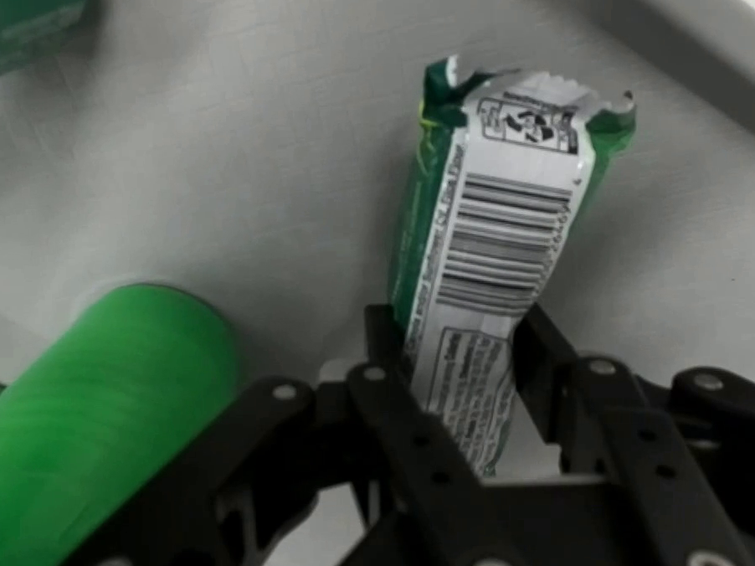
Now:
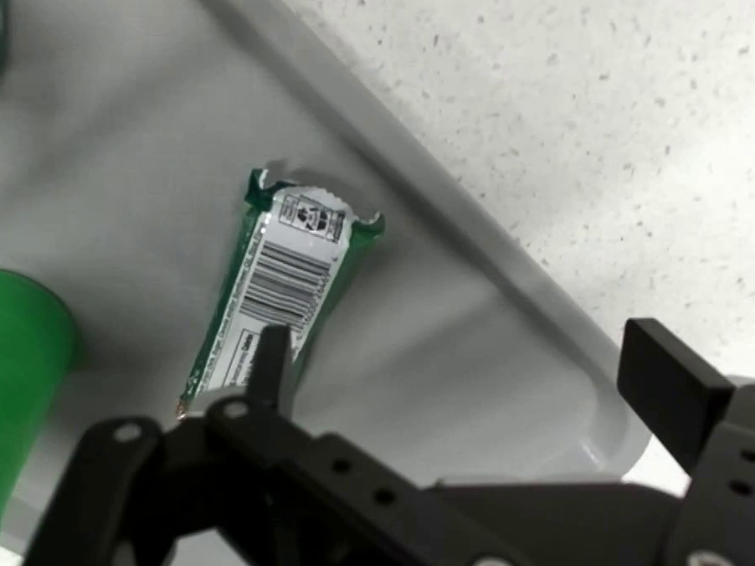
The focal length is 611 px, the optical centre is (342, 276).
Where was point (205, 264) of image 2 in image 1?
[382, 223]
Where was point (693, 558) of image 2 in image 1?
on the gripper
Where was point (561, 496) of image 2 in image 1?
on the gripper
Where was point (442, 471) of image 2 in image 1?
hidden
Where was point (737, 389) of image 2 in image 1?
on the gripper
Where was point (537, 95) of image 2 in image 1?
out of view
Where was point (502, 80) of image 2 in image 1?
out of view
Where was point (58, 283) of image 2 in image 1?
[207, 286]
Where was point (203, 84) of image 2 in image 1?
out of view
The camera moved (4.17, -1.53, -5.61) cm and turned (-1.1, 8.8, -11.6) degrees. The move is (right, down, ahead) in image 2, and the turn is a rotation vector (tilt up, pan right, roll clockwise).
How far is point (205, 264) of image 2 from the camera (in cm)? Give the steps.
Match in image 1: (382, 223)
Lens distortion: small
With the camera's turn undone = (382, 223) rotated by (1.1, -8.8, 11.6) degrees = (300, 211)
Shift in x = 300 − 205 = 95 px
Pixels from centre = 300 − 342 = -42 px
Depth = (focal length × move right − pixels from centre × move ahead) ÷ shift = (611 × 4.17 − (-42) × (-5.61)) ÷ 95 = (2547.87 − 235.62) ÷ 95 = 2312.25 ÷ 95 = 24.3 cm
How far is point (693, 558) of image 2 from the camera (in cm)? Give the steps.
Match in image 1: it moves with the camera, so can't triangulate
Depth by eye ≈ 7.0 cm
